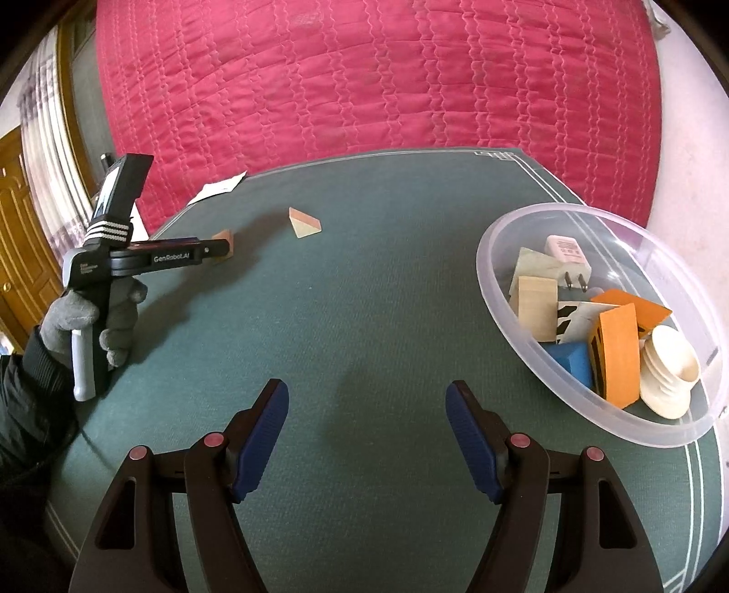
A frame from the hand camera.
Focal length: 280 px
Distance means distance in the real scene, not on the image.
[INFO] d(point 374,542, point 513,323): 12 centimeters
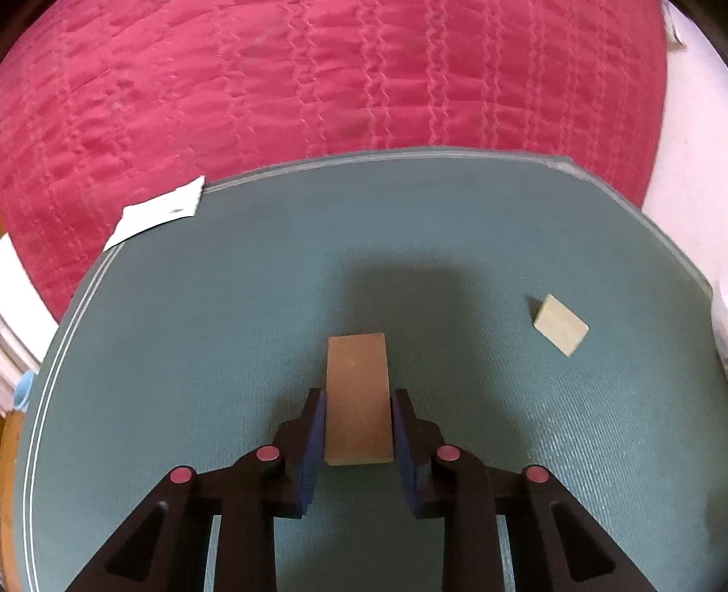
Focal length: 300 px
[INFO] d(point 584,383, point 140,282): 35 centimeters
